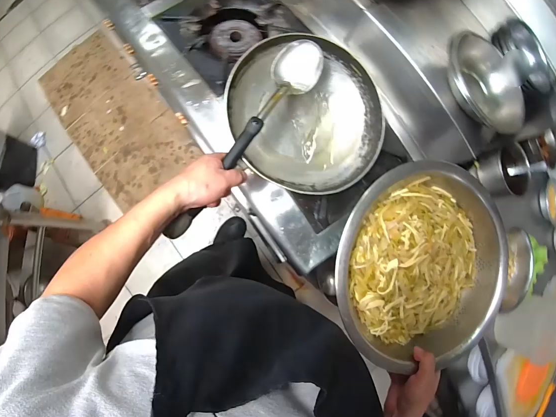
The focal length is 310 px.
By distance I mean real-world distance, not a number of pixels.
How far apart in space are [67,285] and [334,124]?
52.4 centimetres

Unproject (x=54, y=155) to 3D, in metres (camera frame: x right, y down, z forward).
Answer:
(-1.119, -0.297, 1.246)

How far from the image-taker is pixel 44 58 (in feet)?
4.04

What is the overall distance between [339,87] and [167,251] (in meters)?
1.07

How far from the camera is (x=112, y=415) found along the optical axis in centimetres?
13.2

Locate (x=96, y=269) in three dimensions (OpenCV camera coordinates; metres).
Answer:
(-0.206, 0.069, 0.303)

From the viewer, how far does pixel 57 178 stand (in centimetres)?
126.4

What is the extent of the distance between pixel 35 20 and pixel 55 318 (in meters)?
2.10

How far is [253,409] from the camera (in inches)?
7.25

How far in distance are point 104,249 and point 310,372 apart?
0.27 metres

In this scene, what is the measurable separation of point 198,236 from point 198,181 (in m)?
0.97

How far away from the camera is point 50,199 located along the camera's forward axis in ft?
4.03

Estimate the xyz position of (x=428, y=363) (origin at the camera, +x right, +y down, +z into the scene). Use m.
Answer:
(0.220, 0.205, 0.350)

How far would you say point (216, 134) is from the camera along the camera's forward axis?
628 millimetres

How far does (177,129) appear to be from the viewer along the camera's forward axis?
1373 millimetres

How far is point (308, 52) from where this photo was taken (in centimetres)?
47.0

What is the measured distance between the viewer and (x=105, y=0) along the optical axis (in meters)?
0.66

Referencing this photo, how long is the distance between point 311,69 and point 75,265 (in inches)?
18.21
